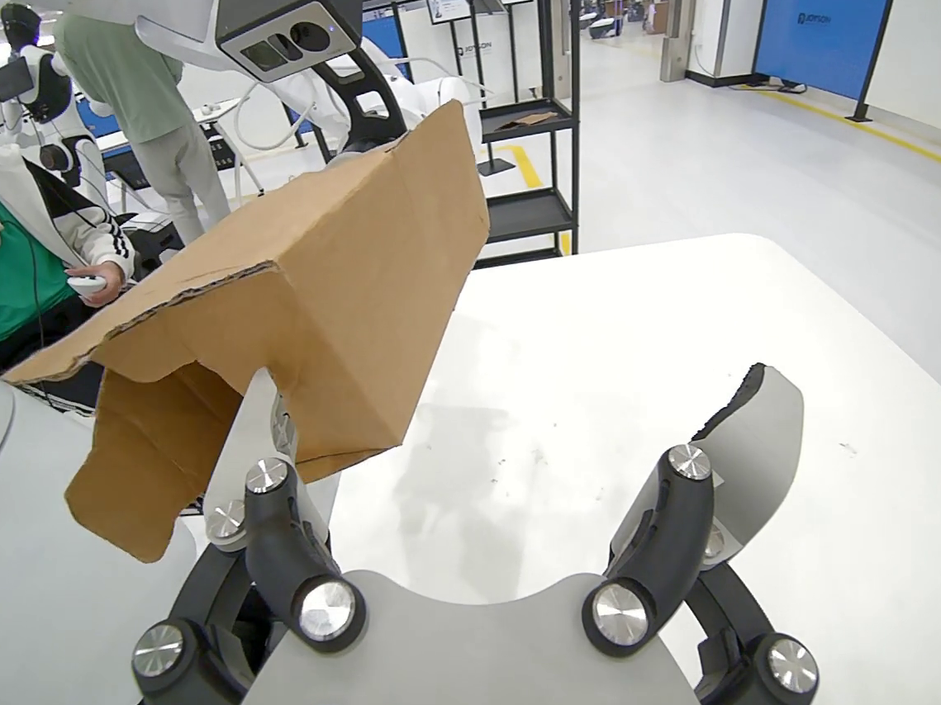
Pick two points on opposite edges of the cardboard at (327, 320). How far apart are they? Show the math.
Physical span ≈ 19.3 cm
Endpoints: (94, 435), (484, 243)
Span in pixels = sqrt((484 - 94)^2 + (435 - 243)^2) = 435 px
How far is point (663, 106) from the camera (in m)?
3.468
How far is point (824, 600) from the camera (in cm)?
25.2
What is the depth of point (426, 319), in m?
0.177
